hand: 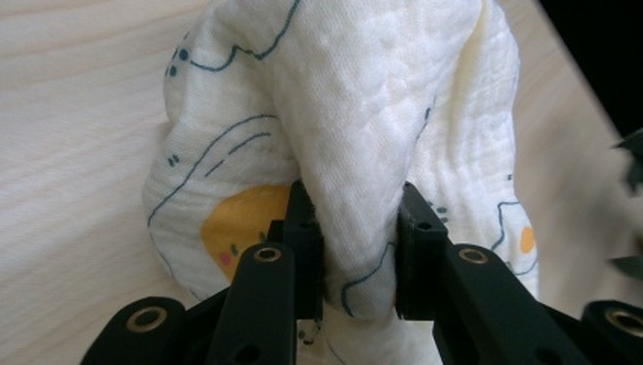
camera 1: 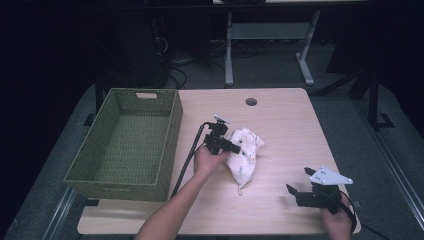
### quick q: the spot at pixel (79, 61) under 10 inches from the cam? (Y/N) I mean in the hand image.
Y

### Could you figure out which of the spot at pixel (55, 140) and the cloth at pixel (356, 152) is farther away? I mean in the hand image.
the spot at pixel (55, 140)

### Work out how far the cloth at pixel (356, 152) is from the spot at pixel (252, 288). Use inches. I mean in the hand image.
about 1.5 inches

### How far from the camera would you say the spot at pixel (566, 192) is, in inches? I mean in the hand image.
about 10.1 inches

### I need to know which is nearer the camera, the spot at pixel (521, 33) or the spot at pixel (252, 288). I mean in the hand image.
the spot at pixel (252, 288)

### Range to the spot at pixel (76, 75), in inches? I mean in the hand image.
about 4.6 inches

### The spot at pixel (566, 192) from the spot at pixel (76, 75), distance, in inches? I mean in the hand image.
about 12.5 inches

